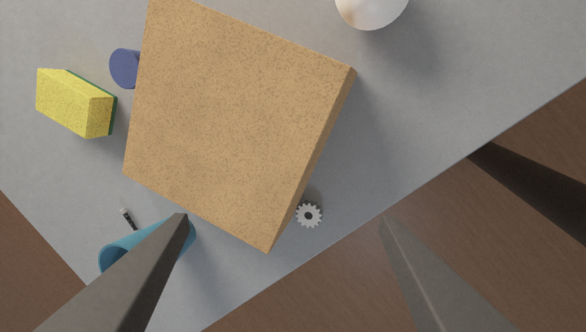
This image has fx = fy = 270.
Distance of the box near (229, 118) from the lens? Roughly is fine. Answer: about 25 cm
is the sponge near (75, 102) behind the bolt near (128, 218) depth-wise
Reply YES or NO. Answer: NO
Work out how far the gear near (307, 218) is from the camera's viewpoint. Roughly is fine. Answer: about 34 cm
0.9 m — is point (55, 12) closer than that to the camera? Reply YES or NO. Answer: YES
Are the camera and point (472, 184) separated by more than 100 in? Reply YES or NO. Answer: NO
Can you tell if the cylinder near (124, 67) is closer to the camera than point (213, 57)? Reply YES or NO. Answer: NO
